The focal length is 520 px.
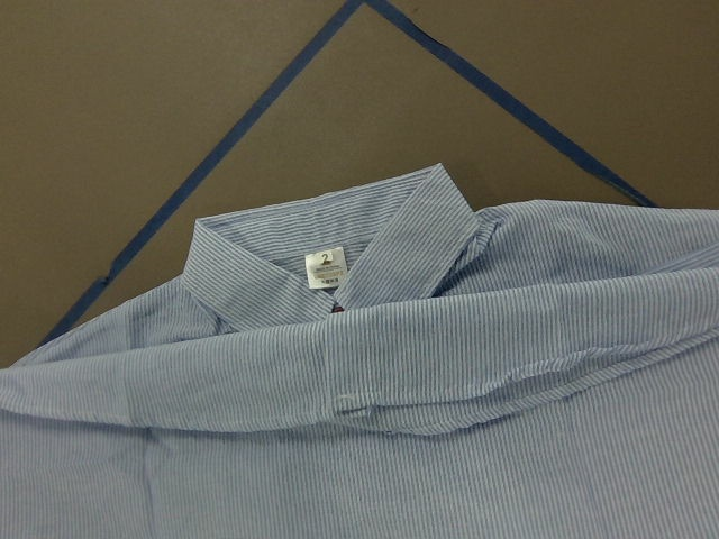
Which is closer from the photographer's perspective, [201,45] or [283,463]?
[283,463]

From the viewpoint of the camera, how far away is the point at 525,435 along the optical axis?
0.941ft

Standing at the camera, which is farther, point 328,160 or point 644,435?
point 328,160

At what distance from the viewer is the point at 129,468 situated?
0.33 meters

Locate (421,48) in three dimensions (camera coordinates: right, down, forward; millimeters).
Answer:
(40, -145, 344)

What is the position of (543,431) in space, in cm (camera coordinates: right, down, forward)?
(10.0, 9.0, 28.6)

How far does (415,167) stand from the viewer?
0.33 meters

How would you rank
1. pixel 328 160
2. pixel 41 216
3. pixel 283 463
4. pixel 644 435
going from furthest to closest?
pixel 41 216 → pixel 328 160 → pixel 283 463 → pixel 644 435

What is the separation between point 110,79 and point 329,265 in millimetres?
217

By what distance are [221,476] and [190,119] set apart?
236 millimetres

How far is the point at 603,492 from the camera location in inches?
10.99

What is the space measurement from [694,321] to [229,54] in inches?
13.12

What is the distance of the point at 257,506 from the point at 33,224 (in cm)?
24.9

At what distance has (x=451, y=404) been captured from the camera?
28.9 cm

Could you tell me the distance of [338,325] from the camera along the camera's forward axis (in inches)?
11.55

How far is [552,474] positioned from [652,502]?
5.2cm

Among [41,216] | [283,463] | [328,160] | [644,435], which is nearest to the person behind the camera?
[644,435]

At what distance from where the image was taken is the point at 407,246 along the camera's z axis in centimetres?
30.5

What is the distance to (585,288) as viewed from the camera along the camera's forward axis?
27.6cm

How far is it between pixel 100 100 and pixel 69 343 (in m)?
0.17

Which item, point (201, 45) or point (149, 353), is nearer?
point (149, 353)

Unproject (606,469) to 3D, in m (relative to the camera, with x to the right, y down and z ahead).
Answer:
(0.133, 0.109, 0.281)

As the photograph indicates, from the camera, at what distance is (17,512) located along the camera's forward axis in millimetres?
334
